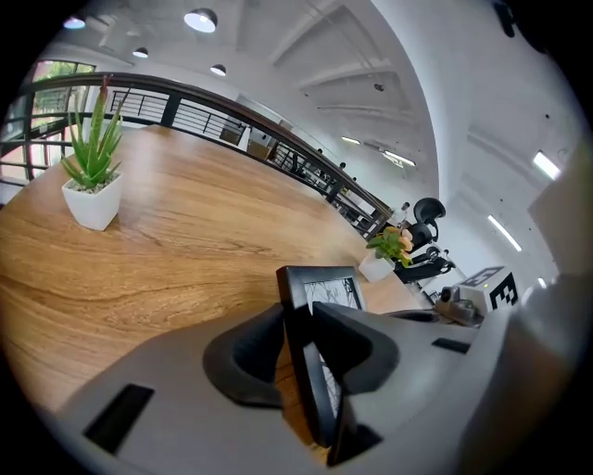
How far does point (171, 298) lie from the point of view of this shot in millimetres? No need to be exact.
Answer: Maybe 87 millimetres.
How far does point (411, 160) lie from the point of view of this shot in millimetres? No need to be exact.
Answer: Maybe 3347 millimetres.
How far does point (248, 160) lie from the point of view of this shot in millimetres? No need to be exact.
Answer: Maybe 591 millimetres.
